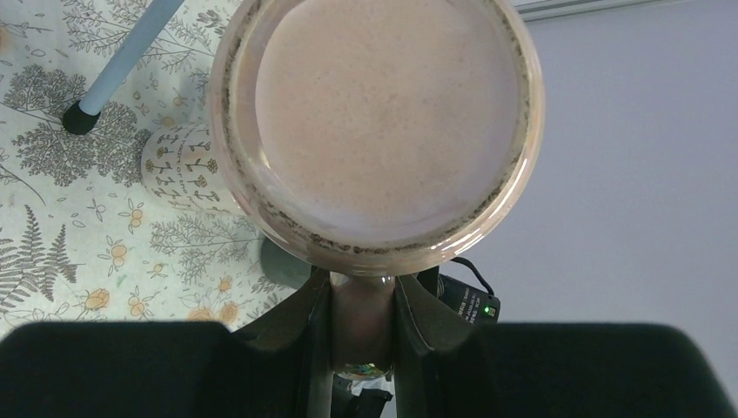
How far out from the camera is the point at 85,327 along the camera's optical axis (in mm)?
34

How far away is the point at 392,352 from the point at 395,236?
44mm

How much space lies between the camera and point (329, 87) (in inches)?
3.33

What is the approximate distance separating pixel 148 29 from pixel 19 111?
121mm

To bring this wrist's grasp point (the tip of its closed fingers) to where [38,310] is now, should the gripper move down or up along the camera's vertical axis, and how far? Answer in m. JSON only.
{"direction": "down", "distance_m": 0.057}

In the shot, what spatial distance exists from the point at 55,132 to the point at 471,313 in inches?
13.94

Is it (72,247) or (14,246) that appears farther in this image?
(72,247)

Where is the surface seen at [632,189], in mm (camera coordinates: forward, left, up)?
(699, -493, 45)

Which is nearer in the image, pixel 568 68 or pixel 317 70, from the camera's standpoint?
pixel 317 70

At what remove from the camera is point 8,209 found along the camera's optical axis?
0.268m

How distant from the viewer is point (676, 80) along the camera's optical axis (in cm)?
67.2

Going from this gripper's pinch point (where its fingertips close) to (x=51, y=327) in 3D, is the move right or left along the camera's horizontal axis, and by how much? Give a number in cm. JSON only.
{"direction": "left", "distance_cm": 2.7}

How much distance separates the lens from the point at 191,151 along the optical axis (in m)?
0.308

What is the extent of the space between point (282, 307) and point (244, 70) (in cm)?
5.6

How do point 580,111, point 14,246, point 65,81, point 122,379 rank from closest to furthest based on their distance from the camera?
point 122,379 < point 14,246 < point 65,81 < point 580,111

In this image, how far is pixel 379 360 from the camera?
0.106 metres

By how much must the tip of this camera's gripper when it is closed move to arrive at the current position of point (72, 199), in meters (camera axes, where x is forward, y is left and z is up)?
(0.153, 0.241, 0.029)

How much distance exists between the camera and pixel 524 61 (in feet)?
0.279

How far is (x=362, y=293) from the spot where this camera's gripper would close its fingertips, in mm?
47

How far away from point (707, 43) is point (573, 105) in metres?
0.225

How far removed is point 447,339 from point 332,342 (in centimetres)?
4.5

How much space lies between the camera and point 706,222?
646mm

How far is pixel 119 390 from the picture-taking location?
0.030 metres

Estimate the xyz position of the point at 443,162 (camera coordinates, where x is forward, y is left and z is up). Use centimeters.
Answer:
(8.4, -1.6, 1.1)

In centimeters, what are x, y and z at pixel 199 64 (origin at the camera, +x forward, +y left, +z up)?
(39.6, 18.2, 15.9)

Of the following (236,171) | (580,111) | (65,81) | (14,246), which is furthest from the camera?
(580,111)

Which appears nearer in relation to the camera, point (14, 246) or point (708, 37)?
point (14, 246)
